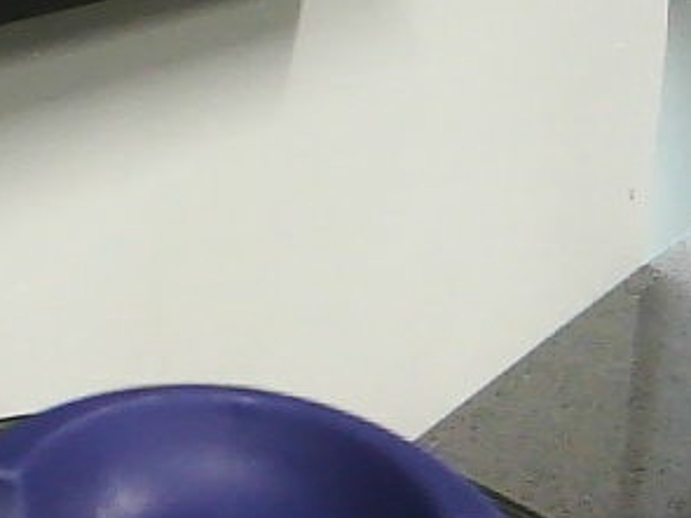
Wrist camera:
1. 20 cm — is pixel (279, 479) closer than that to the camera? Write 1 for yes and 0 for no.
1
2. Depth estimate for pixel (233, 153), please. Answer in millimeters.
480 mm from the camera.
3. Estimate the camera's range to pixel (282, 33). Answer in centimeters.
48.8 cm, roughly.
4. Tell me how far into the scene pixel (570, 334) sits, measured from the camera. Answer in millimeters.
792 mm, roughly.
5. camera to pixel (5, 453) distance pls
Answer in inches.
Roughly 4.3 in.
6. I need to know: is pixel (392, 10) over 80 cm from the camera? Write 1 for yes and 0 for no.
0
